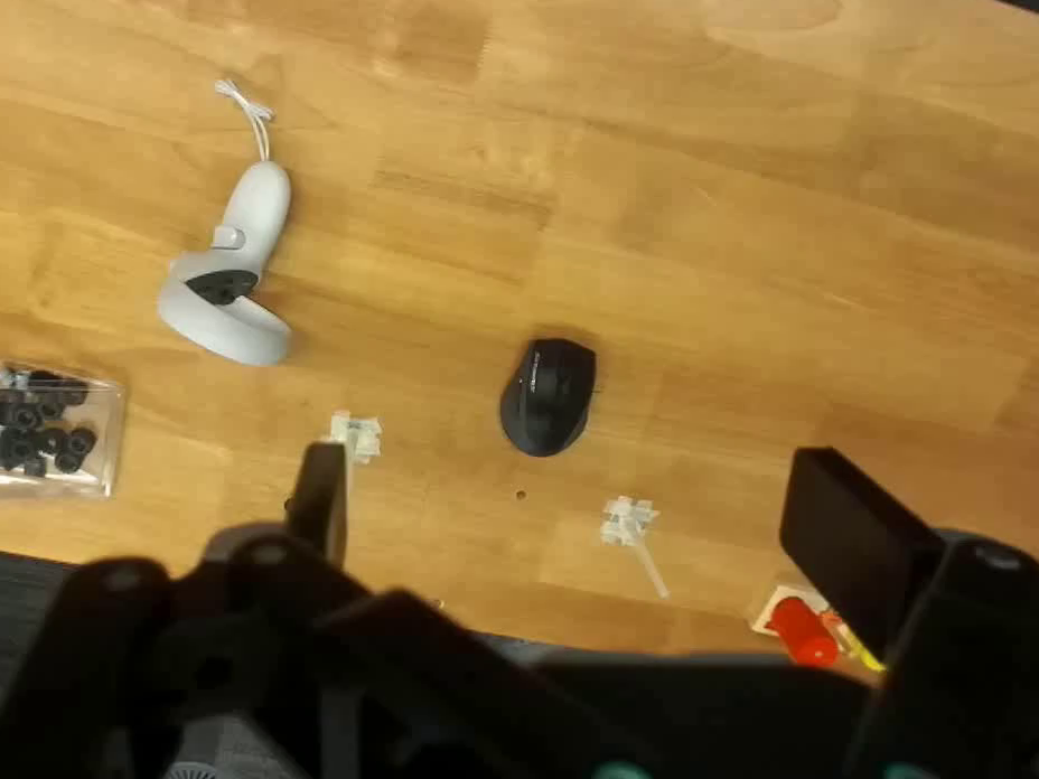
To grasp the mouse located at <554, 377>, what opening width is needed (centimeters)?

Just about 6.4 cm.

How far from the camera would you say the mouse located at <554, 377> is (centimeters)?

Approximately 63.3 cm.

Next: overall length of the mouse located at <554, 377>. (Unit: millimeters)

99 mm.

